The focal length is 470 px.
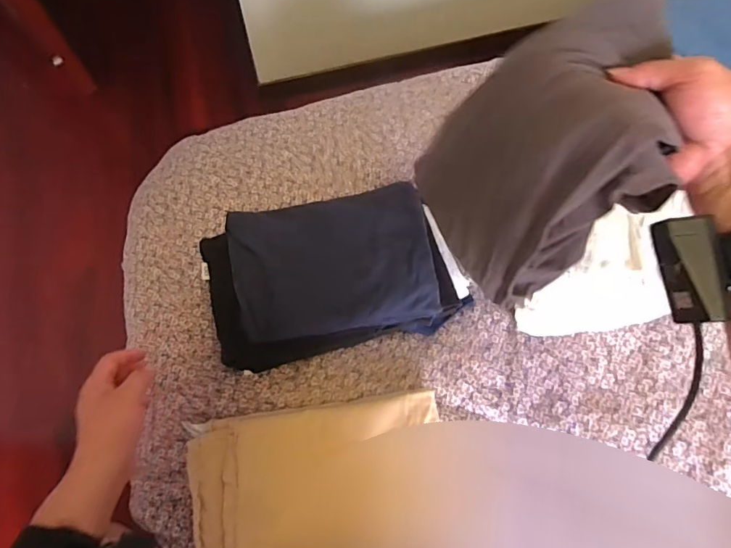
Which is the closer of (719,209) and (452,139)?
(719,209)

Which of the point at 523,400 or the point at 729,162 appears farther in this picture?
the point at 523,400

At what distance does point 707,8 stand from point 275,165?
2.320 feet

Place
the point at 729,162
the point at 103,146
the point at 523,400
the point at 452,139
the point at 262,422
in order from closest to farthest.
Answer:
the point at 729,162
the point at 452,139
the point at 262,422
the point at 523,400
the point at 103,146

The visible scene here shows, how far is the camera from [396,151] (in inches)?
27.94

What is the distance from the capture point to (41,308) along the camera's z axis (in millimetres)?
1069

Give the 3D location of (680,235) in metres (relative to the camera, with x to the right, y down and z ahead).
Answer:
(0.203, -0.025, 0.318)

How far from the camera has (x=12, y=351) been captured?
1.051m

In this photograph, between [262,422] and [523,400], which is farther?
[523,400]

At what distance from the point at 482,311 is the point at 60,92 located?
4.757 ft

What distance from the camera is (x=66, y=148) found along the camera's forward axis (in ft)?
3.993

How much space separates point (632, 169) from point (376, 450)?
371 mm

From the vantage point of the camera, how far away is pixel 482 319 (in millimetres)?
623

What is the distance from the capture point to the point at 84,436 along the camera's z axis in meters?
0.395

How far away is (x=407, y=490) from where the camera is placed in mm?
513

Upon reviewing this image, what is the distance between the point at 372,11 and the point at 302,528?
1312mm

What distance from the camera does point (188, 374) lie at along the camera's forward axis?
1.886 feet

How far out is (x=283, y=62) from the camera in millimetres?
1292

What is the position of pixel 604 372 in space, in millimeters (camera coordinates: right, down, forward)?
(293, 122, 602)

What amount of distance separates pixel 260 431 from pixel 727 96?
1.642ft

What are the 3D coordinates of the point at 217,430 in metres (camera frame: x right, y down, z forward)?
(-0.168, 0.176, 0.520)

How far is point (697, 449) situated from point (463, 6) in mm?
1278

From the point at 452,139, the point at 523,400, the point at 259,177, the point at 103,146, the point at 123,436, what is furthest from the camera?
the point at 103,146
